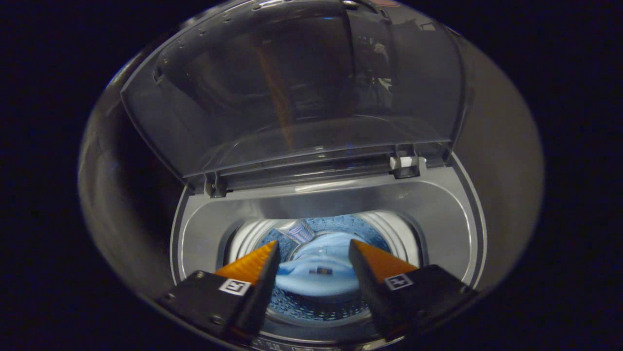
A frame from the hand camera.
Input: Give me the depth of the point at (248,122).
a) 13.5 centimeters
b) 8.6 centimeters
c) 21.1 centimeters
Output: a) 13.5 centimeters
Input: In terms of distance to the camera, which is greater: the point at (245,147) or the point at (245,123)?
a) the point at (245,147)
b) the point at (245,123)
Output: a) the point at (245,147)
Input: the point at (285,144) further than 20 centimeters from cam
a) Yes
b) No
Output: b) No
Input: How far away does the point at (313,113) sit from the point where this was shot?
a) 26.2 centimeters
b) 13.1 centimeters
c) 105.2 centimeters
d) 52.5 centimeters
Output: b) 13.1 centimeters
